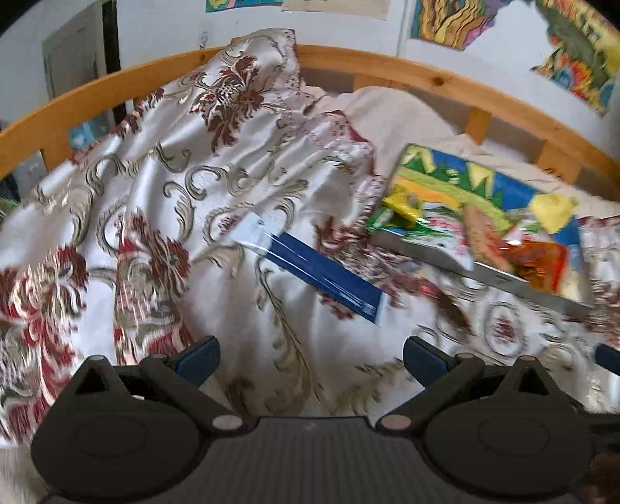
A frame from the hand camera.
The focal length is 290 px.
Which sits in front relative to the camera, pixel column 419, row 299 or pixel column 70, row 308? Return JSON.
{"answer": "pixel column 70, row 308"}
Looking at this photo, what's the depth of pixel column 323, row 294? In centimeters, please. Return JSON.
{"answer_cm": 29}
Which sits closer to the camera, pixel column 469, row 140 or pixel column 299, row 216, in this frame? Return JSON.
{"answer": "pixel column 299, row 216"}
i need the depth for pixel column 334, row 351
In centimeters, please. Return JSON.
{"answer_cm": 25}
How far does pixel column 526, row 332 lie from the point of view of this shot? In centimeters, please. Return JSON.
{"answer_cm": 27}
